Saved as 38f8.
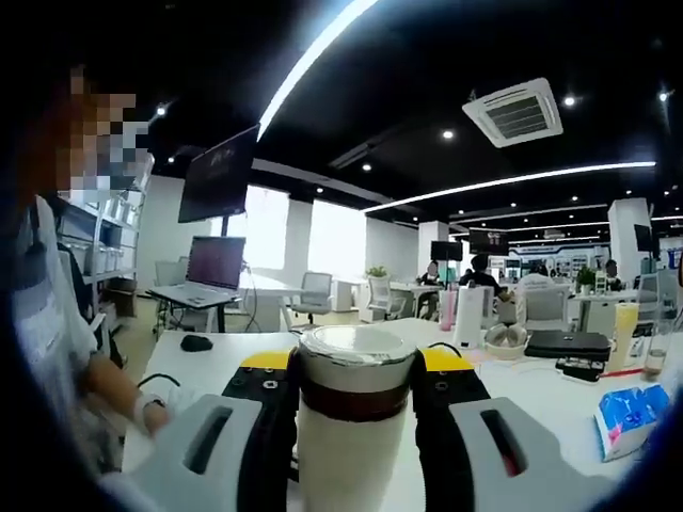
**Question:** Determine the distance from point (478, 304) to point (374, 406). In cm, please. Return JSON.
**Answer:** {"answer_cm": 75}

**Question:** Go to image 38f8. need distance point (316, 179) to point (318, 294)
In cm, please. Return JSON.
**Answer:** {"answer_cm": 238}

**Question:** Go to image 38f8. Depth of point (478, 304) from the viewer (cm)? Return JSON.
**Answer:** {"answer_cm": 68}

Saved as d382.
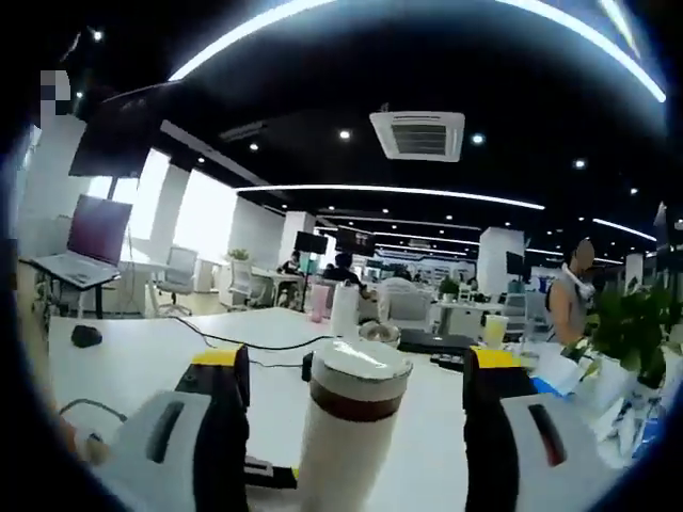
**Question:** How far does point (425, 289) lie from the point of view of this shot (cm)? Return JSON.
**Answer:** {"answer_cm": 207}

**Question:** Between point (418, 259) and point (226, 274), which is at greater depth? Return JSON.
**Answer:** {"answer": "point (418, 259)"}

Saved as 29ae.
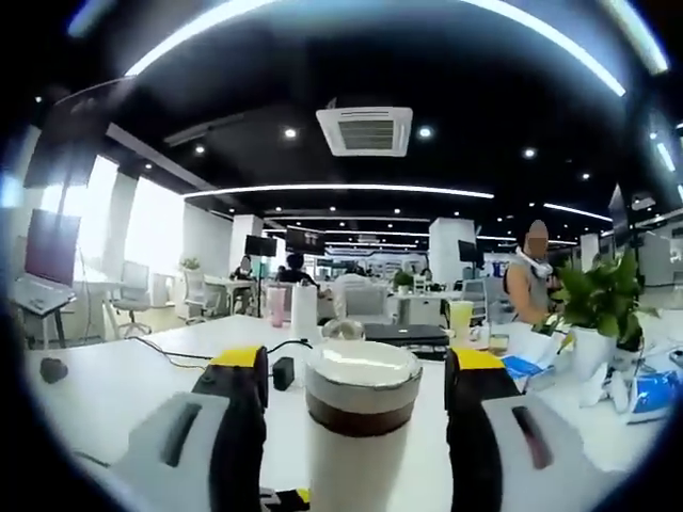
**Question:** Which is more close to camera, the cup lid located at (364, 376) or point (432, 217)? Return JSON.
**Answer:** {"answer": "cup lid located at (364, 376)"}

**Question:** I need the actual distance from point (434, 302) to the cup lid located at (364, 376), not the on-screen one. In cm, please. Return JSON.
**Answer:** {"answer_cm": 279}

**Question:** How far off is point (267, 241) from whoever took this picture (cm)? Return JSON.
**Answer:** {"answer_cm": 388}

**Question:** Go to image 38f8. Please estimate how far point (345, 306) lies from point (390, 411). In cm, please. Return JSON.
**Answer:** {"answer_cm": 472}

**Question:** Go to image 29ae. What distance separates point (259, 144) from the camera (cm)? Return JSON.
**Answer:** {"answer_cm": 301}

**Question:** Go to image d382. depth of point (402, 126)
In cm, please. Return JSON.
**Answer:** {"answer_cm": 216}

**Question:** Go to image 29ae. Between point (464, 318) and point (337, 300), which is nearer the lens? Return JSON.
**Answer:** {"answer": "point (464, 318)"}

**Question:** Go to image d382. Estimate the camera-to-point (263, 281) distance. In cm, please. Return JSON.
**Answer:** {"answer_cm": 338}

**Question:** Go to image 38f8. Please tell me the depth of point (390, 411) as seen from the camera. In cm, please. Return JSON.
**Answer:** {"answer_cm": 8}

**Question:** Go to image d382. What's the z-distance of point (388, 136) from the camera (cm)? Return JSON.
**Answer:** {"answer_cm": 236}

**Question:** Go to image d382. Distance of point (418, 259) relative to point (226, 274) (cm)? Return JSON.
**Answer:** {"answer_cm": 405}

